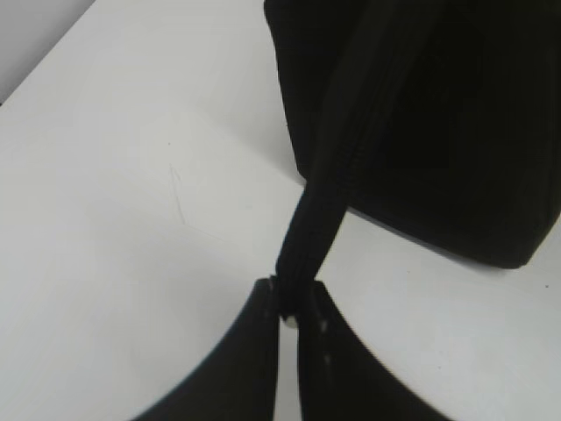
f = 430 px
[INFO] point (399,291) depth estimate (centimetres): 24
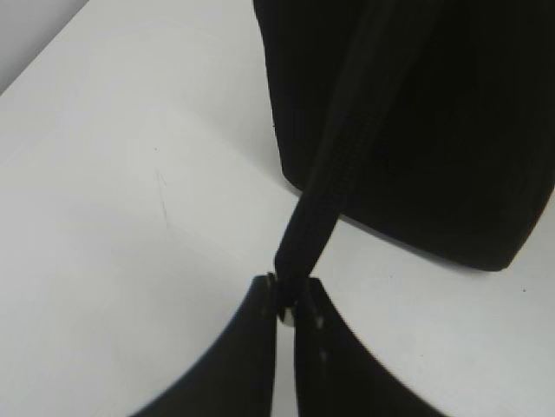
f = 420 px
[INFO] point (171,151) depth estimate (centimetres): 31
